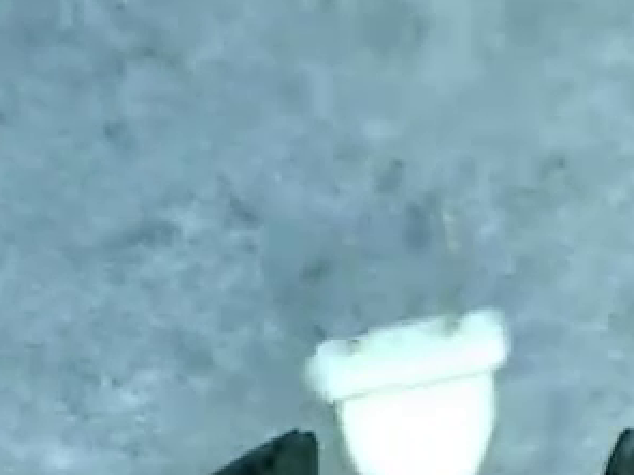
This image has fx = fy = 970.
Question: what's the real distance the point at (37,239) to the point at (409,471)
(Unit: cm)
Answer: I'd say 5.5 centimeters.

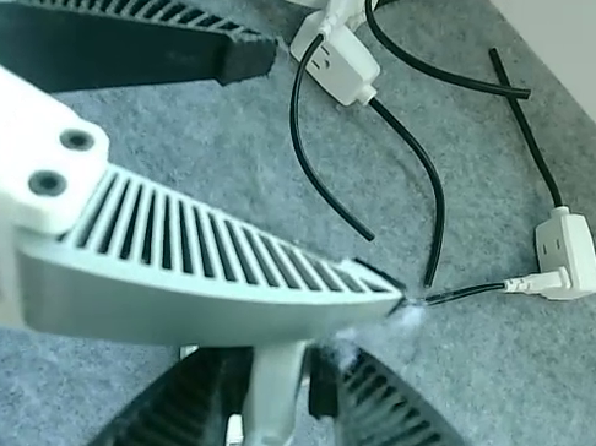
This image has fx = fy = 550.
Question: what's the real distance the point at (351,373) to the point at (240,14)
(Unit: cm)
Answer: I'd say 30.5 centimeters.

